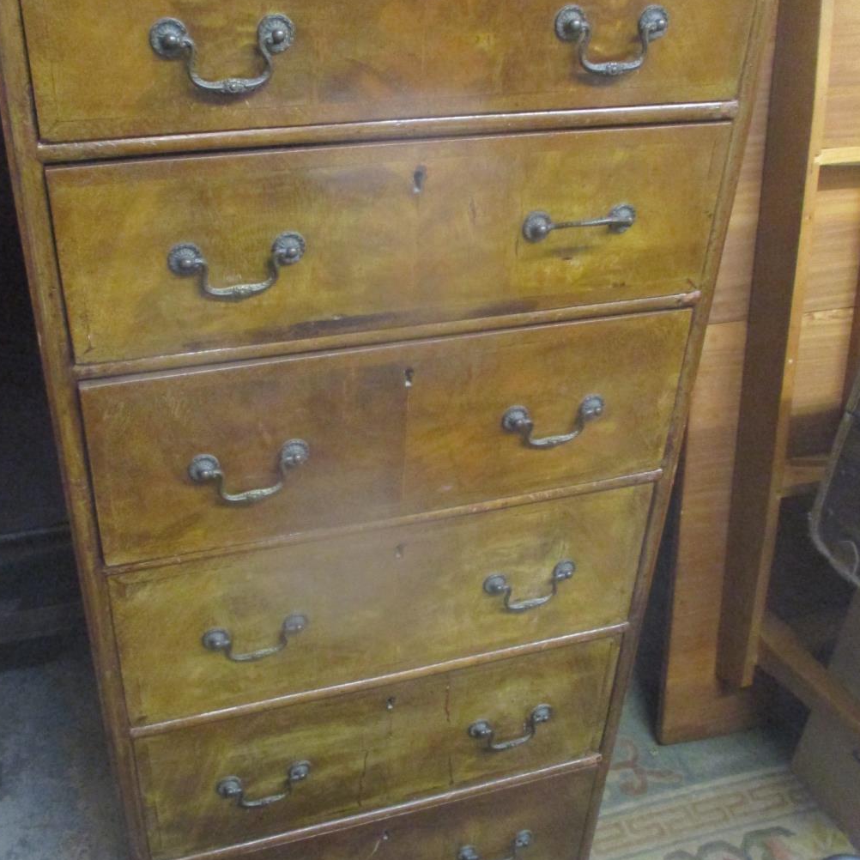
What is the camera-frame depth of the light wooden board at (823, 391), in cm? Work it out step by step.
Edge pixels: (828, 309), (816, 455)
Physical span across the view: about 22.0 cm
Apparent span = sqrt((828 - 816)^2 + (455 - 309)^2) = 146 px
Focal length: about 1050 px
Distance = focal length * physical span / apparent span = 1050 * 22.0 / 146 = 158.2 cm
